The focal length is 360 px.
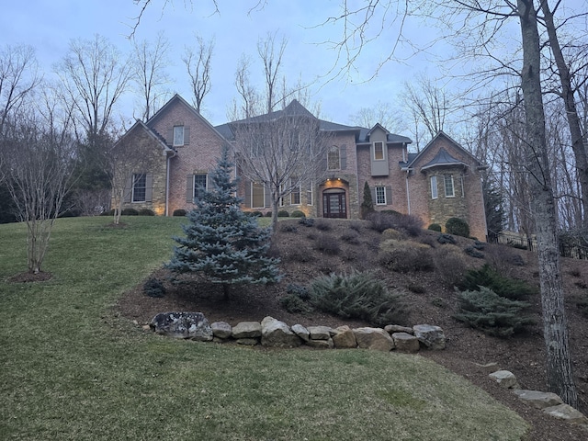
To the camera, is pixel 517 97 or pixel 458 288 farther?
pixel 458 288

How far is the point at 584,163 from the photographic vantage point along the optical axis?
5.76m

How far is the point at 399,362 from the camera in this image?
5199 mm

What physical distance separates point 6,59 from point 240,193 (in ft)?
63.0

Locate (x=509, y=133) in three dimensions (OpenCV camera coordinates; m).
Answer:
(4.39, -1.77, 7.37)

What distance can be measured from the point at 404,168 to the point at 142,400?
21582mm

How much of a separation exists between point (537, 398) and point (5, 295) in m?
8.42

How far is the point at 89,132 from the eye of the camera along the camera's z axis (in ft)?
68.1

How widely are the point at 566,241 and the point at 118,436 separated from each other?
15542 mm

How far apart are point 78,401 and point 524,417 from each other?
15.3 ft

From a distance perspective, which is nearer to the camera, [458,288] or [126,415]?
[126,415]

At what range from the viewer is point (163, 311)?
620 centimetres

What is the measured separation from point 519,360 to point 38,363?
7123 millimetres

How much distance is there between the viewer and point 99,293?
22.3ft

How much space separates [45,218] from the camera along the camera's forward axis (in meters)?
8.17

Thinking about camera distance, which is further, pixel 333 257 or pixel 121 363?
pixel 333 257

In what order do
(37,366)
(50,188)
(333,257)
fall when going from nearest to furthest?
(37,366) → (50,188) → (333,257)

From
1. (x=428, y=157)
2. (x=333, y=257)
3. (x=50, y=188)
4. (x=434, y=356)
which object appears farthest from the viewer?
(x=428, y=157)

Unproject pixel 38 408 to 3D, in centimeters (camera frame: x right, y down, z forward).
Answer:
(-219, 161, 310)

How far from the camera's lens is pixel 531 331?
7.27 meters

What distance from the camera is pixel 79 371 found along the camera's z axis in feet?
12.5

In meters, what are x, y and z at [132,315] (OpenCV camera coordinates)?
(-2.64, 1.56, 5.93)

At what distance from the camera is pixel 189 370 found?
4.08m
